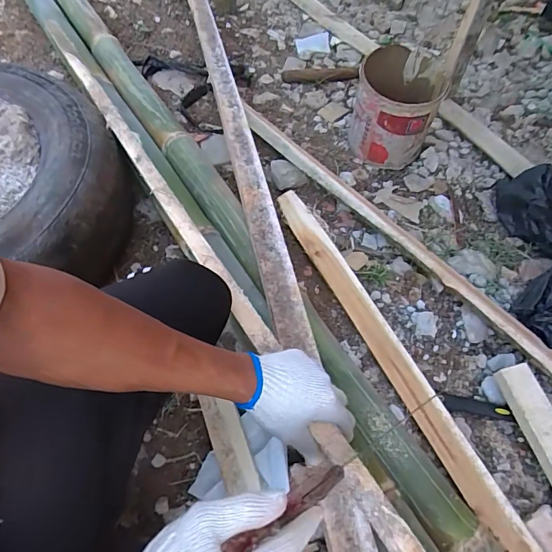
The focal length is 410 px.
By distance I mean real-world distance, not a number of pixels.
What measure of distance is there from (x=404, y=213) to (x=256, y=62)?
0.612 meters

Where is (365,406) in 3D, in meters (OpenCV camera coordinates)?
(0.126, 0.184, 0.574)

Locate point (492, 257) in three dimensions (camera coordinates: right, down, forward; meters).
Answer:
(0.433, -0.037, 0.813)

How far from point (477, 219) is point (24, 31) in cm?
128.6

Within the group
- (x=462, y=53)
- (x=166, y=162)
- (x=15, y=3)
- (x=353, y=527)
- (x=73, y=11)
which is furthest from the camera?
(x=15, y=3)

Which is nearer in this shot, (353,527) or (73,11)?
(353,527)

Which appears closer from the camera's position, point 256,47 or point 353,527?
point 353,527

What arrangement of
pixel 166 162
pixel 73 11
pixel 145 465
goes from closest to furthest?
pixel 145 465
pixel 166 162
pixel 73 11

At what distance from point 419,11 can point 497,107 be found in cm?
56.6

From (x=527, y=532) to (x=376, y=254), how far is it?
489 millimetres

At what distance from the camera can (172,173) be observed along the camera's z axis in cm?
83.1

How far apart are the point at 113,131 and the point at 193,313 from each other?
42.6cm

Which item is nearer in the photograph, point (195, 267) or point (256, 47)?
point (195, 267)

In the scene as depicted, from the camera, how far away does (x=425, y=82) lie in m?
0.920

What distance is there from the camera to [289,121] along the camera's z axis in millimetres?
1007

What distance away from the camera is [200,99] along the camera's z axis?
1.010 metres

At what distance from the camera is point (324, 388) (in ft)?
1.451

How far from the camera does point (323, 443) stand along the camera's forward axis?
45.1cm

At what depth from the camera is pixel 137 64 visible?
1019 mm

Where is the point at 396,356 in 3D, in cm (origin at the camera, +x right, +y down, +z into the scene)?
(19.5, 13.1, 65.9)

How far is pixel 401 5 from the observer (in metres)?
1.333

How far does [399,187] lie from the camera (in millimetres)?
909

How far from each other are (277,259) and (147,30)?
0.914 m
